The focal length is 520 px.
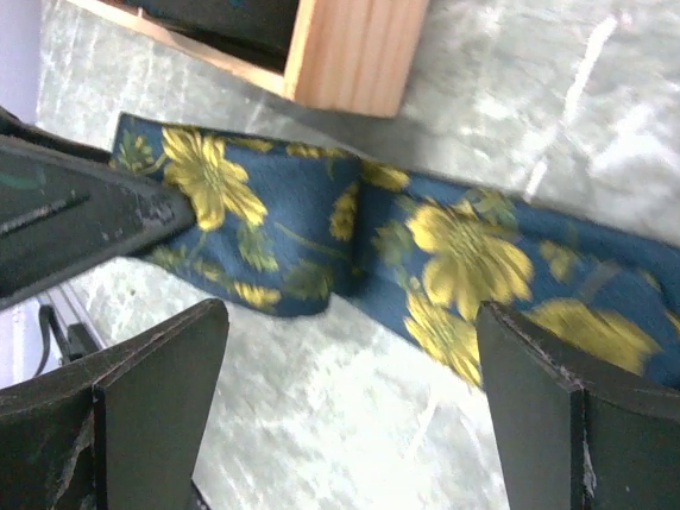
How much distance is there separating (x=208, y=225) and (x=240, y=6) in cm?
7.4

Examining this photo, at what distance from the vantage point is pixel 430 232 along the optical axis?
0.168m

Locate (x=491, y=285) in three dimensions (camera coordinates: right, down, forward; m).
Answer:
(0.045, 0.009, 0.151)

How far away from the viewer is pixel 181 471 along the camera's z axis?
0.382 feet

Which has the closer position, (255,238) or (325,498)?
(255,238)

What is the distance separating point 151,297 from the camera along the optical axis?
36.1 centimetres

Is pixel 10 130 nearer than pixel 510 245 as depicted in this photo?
No

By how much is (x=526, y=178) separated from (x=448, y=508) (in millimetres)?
123

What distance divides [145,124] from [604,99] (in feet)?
0.494

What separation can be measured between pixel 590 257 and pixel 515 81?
0.060m

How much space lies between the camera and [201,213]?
0.613 ft

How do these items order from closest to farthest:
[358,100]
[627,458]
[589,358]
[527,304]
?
[627,458]
[589,358]
[527,304]
[358,100]

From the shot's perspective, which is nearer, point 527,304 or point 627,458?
point 627,458

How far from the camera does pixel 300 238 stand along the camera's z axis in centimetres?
17.4

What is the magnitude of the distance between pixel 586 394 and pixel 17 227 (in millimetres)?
179

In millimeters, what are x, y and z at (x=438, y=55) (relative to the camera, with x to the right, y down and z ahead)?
(34, -68, 173)

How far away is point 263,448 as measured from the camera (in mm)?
278

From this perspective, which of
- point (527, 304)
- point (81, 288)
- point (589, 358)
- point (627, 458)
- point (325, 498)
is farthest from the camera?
point (81, 288)

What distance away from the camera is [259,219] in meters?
0.176

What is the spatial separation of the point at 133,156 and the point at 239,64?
5.2 centimetres

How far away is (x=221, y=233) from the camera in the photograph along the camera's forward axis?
185 millimetres

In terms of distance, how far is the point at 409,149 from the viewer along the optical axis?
7.35 inches

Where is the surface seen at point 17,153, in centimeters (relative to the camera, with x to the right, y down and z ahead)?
(-10.4, -3.3, 17.1)
